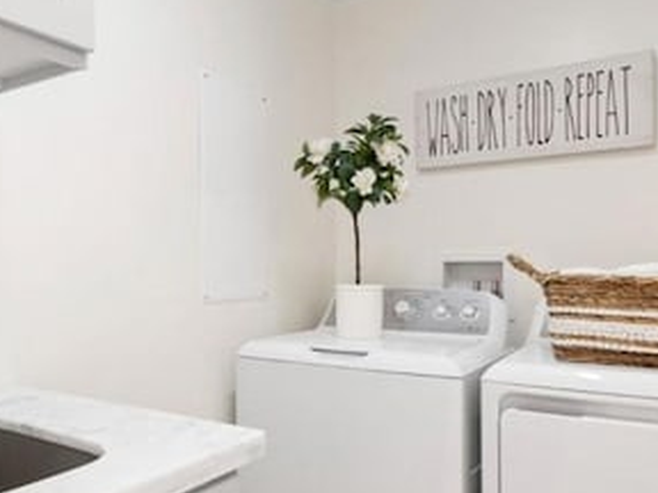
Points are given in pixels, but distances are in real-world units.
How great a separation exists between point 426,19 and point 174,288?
61.6 inches

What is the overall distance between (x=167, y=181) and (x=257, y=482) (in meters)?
0.97

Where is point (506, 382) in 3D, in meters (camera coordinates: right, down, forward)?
(0.43, 0.35, 1.75)

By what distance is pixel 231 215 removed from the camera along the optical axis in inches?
84.4

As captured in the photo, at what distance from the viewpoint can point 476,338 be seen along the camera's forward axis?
2.19 metres

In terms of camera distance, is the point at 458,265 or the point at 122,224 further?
the point at 458,265

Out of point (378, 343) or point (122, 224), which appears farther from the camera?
point (378, 343)

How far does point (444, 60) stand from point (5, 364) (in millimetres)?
2023

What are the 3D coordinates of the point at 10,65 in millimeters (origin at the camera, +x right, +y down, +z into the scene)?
(-638, -365, 1211)

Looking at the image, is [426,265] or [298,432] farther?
[426,265]

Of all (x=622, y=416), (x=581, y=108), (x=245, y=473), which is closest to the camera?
(x=622, y=416)

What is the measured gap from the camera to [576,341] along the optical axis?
1848 millimetres

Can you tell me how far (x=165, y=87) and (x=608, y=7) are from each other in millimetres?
1551

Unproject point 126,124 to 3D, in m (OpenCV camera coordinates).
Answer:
(-0.56, -0.34, 1.72)

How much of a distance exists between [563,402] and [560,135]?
1106mm

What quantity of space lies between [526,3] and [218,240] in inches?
56.7

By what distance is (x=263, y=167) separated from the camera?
2.33 meters

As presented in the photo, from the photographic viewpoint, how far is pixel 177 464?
2.90 feet

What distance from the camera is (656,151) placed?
240 centimetres

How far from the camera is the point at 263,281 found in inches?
90.5

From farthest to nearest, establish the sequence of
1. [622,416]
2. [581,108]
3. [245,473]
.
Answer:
1. [581,108]
2. [245,473]
3. [622,416]

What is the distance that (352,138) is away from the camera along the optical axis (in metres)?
2.22

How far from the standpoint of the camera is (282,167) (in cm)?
245
